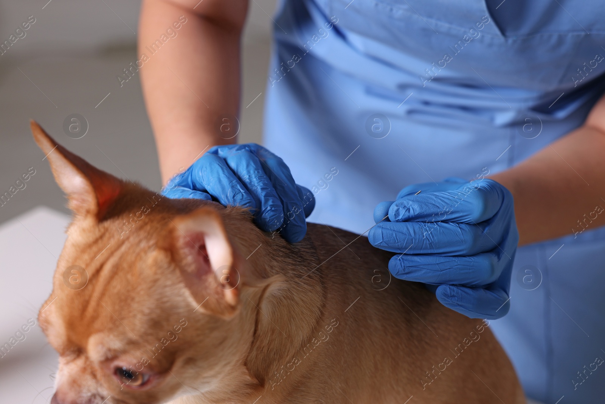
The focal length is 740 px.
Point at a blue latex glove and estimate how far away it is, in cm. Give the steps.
Position in the image: (453, 242)
Edge pixels: (382, 202), (509, 283)
Size in pixels = √((509 - 382)² + (283 - 202)²) = 151 px
Physical size ≈ 9.5 cm
Distance from the camera = focal length × physical size / size in pixels = 740 × 9.5 / 151 = 46.6 cm
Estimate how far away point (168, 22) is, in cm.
59.4
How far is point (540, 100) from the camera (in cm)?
57.0
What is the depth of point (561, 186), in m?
0.548
